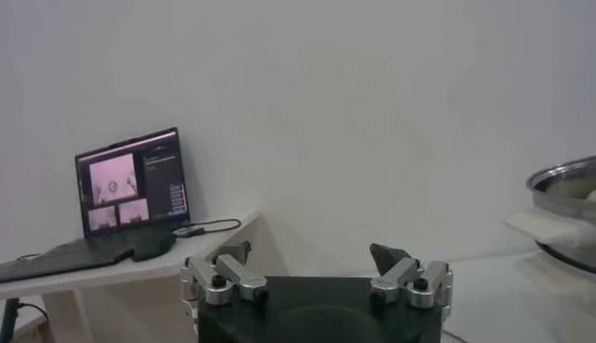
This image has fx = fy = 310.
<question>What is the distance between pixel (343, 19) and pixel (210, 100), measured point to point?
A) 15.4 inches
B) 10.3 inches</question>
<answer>A</answer>
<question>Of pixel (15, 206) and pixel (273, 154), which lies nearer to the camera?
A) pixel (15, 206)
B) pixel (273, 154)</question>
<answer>B</answer>
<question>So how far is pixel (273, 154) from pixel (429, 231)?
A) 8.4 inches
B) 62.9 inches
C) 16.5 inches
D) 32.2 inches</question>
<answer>C</answer>
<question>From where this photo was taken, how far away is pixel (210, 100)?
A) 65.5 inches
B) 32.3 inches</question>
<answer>B</answer>
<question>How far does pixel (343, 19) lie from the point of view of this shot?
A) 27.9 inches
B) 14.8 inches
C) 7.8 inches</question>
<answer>A</answer>
